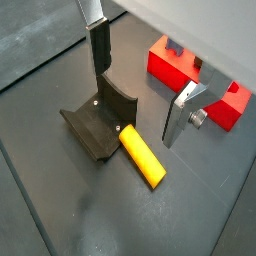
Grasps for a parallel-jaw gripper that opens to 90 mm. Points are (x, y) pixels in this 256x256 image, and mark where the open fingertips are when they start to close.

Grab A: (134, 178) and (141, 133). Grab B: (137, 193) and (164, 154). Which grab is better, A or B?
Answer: B

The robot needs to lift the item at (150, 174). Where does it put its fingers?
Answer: [[130, 168], [150, 147]]

